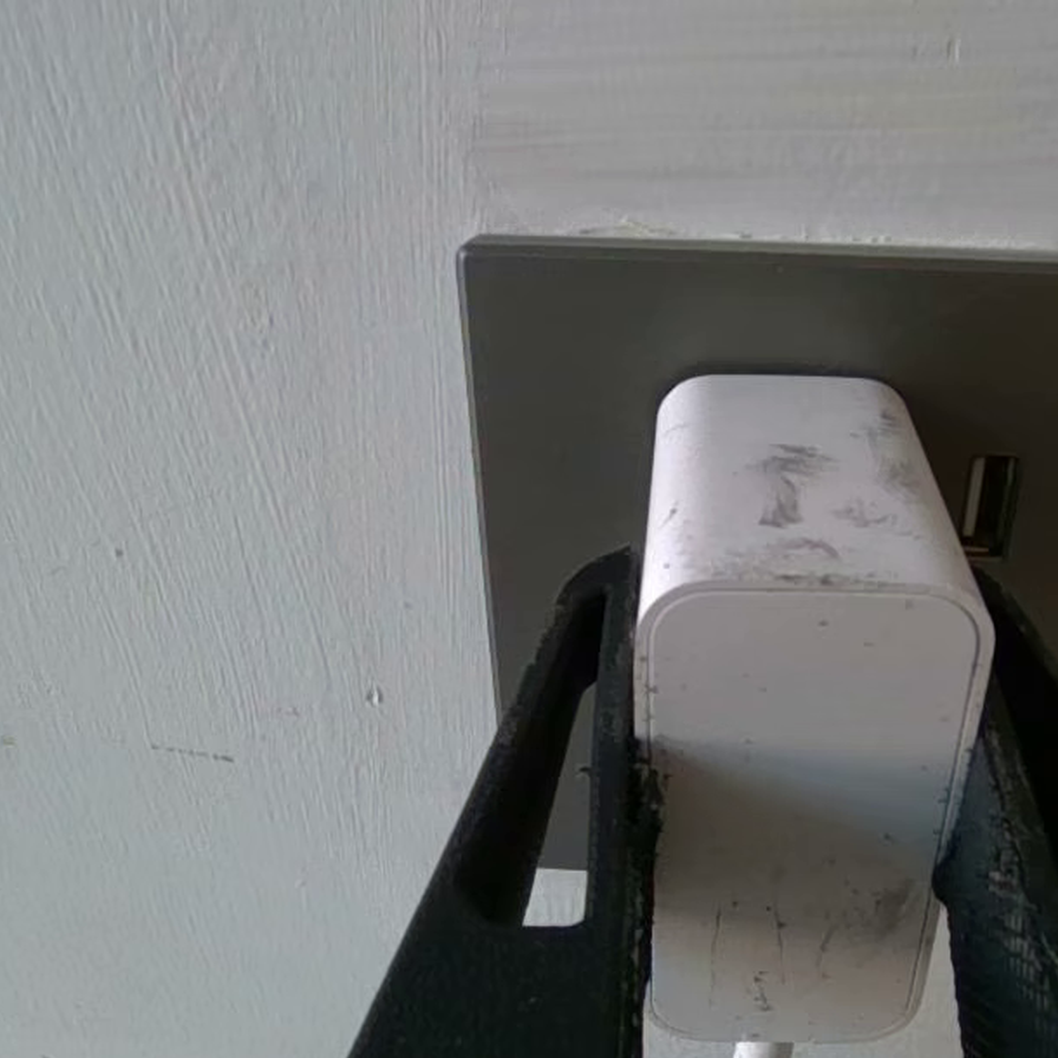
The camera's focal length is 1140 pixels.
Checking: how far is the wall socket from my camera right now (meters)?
0.131
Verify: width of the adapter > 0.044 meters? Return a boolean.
false
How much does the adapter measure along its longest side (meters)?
0.072
